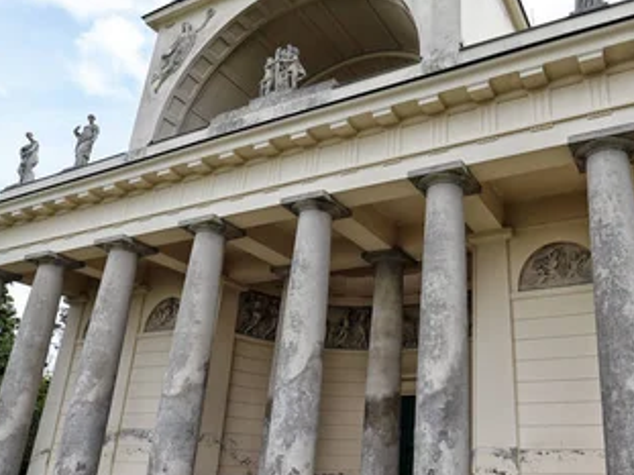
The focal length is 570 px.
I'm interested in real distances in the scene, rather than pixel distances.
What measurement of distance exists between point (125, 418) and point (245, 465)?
321cm

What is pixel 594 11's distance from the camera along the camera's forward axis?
25.2 feet

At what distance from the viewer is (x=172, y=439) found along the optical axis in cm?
983

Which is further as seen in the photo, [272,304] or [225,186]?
[272,304]

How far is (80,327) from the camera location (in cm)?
1691

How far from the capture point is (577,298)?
906 cm

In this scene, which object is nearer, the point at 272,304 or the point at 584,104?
the point at 584,104

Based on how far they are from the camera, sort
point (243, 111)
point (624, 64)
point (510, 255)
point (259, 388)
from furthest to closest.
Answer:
point (259, 388) → point (243, 111) → point (510, 255) → point (624, 64)

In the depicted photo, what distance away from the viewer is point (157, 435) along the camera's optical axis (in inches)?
391

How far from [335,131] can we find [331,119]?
0.21 m

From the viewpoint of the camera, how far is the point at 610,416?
228 inches

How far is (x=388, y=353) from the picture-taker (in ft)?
35.8

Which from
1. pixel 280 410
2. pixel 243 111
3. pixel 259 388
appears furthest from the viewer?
pixel 259 388

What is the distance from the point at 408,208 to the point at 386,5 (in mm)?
4975

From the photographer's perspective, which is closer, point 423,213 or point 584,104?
point 584,104

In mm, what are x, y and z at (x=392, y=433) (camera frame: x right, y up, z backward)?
(1449, -3698, -10522)

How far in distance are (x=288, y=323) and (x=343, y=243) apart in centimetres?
428

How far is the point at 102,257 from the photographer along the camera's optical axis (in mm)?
14031

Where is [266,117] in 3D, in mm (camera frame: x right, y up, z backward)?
(-890, 2284, -11236)

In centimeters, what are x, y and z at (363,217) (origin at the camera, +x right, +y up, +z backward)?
(93, 38, -1070)

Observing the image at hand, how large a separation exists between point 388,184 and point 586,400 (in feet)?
15.5

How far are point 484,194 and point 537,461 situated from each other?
14.8 ft

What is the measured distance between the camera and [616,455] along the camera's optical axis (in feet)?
18.3
